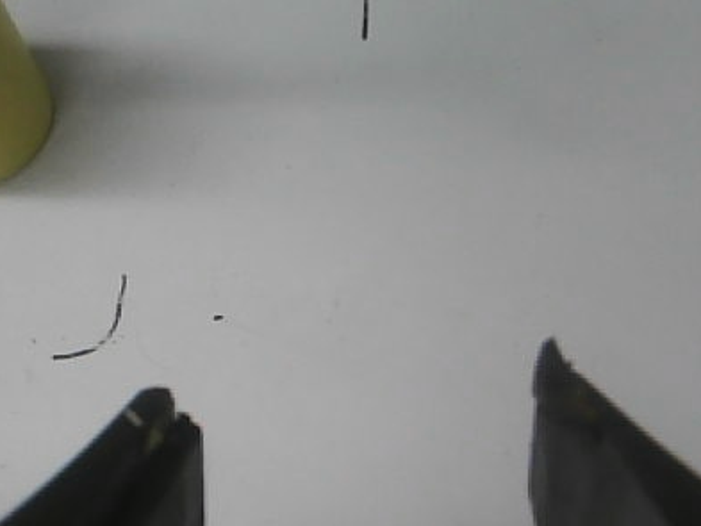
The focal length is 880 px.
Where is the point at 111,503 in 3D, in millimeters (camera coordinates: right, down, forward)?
(-23, 23, 85)

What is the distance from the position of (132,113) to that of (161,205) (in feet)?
0.14

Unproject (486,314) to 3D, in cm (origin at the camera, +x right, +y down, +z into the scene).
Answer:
(4.8, 1.8, 31.6)

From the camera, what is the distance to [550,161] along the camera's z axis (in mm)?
338

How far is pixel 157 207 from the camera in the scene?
1.065 ft

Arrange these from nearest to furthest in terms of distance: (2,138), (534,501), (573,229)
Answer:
(534,501) → (2,138) → (573,229)

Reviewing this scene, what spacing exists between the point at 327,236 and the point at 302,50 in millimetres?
82

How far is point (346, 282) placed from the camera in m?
0.32

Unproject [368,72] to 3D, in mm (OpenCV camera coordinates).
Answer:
(7, -77, 349)

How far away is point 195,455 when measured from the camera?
0.11 meters

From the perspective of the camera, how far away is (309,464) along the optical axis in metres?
0.30

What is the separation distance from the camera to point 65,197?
1.065 feet

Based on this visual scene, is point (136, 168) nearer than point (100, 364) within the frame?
No

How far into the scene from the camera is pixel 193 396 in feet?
0.99

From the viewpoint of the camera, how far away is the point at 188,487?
0.11 m

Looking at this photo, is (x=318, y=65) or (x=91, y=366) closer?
(x=91, y=366)

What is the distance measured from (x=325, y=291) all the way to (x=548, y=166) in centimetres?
10.0

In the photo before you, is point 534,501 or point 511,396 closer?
point 534,501

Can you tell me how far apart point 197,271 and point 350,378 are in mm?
67

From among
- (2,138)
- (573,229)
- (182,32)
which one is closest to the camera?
(2,138)

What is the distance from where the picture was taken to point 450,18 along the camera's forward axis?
0.36 m

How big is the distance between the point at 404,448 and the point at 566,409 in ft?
0.66

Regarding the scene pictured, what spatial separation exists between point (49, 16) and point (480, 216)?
19.1 centimetres
